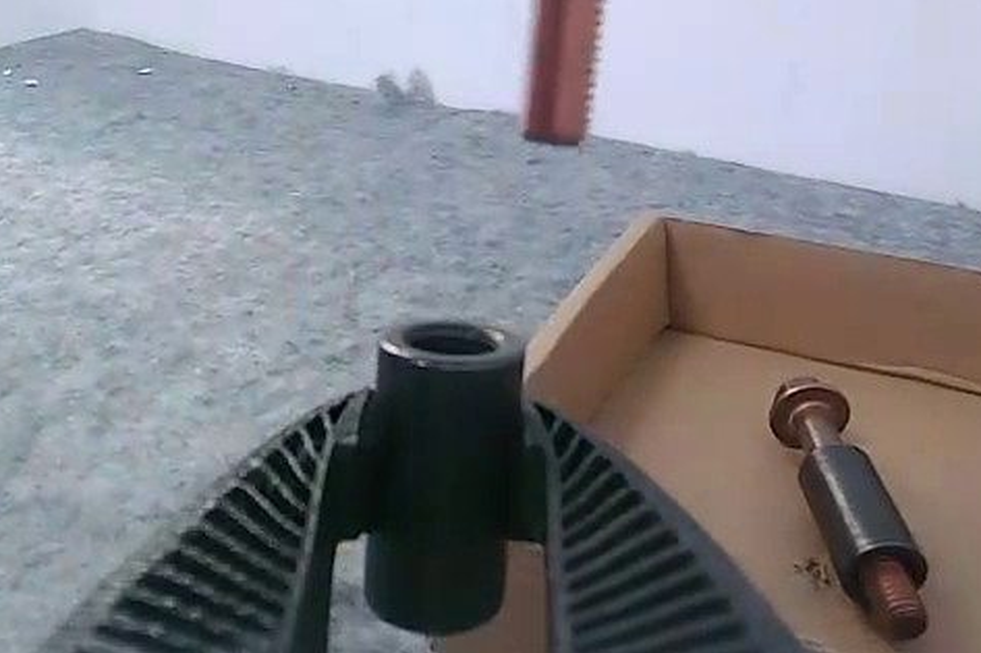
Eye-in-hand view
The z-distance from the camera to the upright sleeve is 11 centimeters.
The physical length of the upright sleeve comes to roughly 4 centimeters.
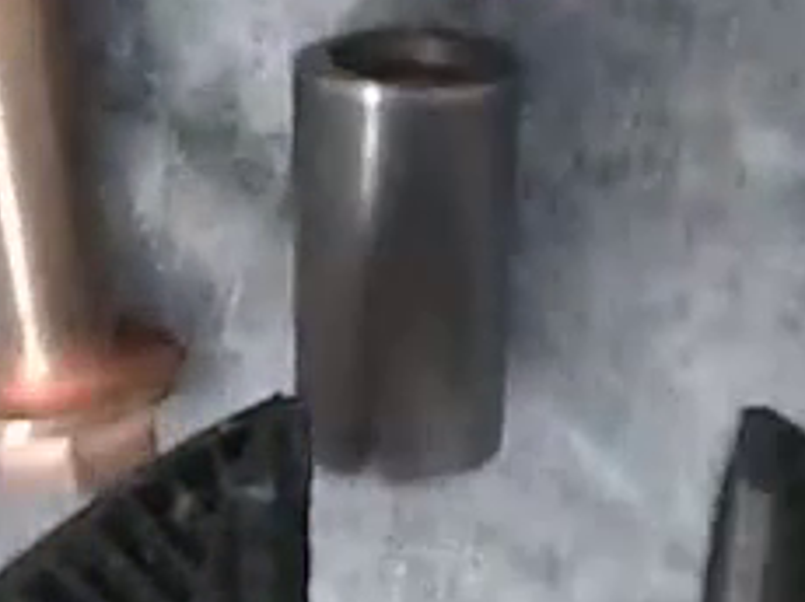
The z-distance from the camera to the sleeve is 12 centimeters.
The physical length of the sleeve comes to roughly 4 centimeters.
